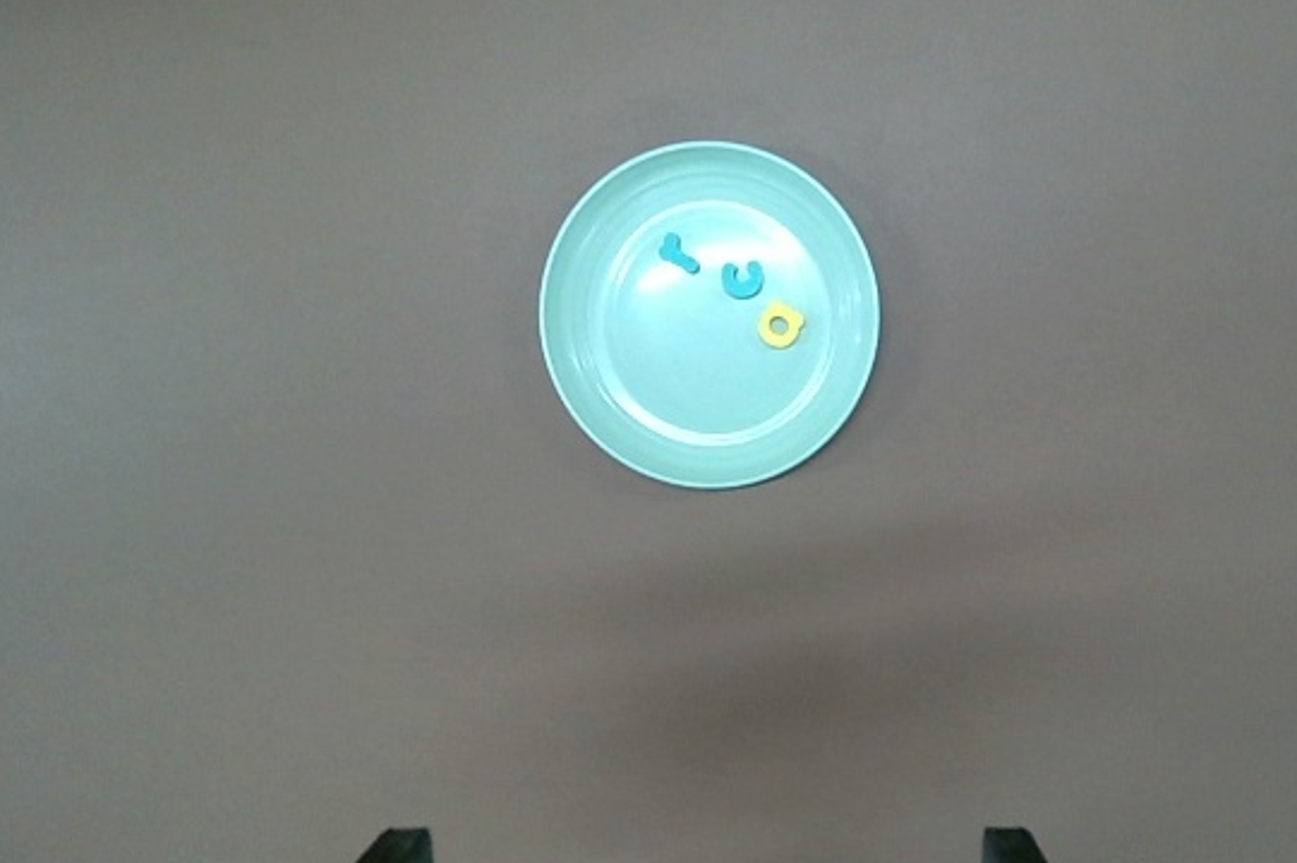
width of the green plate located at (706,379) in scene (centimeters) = 19.7
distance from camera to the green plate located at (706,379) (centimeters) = 56.0
